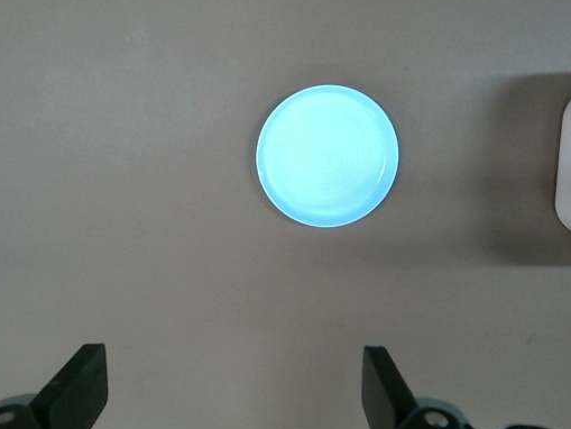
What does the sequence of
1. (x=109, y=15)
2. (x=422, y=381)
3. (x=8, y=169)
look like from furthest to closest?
(x=422, y=381), (x=8, y=169), (x=109, y=15)

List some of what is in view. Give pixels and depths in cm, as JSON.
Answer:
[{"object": "blue plate", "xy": [328, 155], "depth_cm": 58.4}]

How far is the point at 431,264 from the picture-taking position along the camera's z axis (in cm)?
61.8

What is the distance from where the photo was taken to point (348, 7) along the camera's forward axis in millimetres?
554

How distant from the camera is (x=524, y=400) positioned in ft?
2.158

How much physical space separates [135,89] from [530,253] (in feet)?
1.916

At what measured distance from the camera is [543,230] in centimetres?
61.1

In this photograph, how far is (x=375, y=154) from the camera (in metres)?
0.582

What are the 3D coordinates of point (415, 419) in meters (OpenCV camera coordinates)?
(0.032, 0.050, 0.110)

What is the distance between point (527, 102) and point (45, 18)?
64.5 cm

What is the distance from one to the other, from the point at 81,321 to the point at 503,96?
2.189ft

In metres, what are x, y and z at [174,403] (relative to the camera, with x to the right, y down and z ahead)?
(-0.169, 0.287, 0.655)

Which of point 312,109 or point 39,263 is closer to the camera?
point 312,109

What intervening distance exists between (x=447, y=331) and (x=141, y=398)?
1.520 ft

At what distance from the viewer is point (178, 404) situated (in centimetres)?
65.5

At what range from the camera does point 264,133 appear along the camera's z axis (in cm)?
56.8

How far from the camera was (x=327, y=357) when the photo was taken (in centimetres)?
64.2

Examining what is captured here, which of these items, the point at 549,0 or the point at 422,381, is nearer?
the point at 549,0
